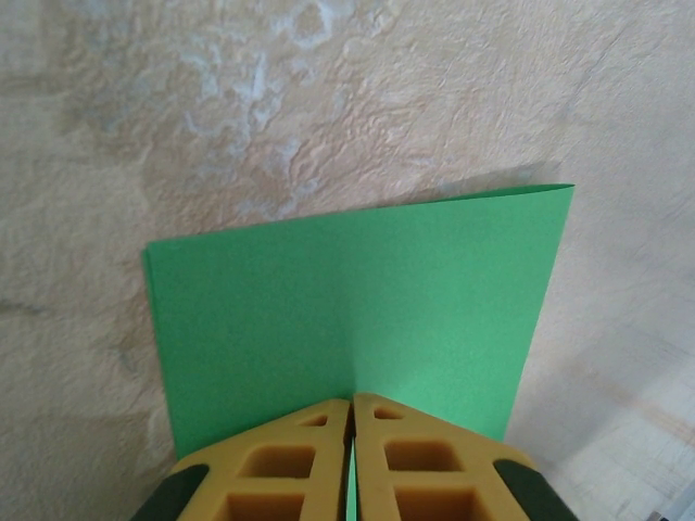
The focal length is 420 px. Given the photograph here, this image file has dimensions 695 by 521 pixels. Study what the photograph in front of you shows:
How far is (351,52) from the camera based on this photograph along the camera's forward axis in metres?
0.064

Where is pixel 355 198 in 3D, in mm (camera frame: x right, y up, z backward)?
(2, 10, -74)

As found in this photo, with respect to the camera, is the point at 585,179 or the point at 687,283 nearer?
the point at 585,179

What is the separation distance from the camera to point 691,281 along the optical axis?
20.9cm

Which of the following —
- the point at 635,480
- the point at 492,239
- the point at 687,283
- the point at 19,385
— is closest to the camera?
the point at 19,385

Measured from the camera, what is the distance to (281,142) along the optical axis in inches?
2.48

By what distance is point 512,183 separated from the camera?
0.323 ft

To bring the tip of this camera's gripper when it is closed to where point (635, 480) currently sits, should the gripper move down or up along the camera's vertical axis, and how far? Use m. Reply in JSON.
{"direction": "down", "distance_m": 0.124}

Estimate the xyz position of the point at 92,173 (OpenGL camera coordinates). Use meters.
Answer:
(-0.030, 0.010, -0.051)

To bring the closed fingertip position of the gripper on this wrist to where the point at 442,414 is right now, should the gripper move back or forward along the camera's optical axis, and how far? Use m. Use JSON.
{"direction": "forward", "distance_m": 0.020}

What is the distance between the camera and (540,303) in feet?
0.397

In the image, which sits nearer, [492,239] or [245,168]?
[245,168]

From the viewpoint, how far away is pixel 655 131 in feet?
0.428

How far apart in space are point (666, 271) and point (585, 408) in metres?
0.069

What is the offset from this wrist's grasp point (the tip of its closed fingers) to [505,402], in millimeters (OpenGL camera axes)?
(50, -11, -38)

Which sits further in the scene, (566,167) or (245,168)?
(566,167)

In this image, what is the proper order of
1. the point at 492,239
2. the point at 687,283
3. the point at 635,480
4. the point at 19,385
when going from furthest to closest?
the point at 635,480 → the point at 687,283 → the point at 492,239 → the point at 19,385

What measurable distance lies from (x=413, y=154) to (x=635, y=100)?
83 millimetres

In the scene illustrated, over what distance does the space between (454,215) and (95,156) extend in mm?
65

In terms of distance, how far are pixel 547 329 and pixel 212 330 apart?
11.1 centimetres

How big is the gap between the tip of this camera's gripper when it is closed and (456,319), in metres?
0.034

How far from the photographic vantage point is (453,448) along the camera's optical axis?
0.067 meters

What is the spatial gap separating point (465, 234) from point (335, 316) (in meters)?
0.034

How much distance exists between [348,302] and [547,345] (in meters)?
0.092

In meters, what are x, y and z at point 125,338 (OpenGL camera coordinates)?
(-0.031, -0.011, -0.060)

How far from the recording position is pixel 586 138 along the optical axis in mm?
110

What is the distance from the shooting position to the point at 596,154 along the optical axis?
4.55 inches
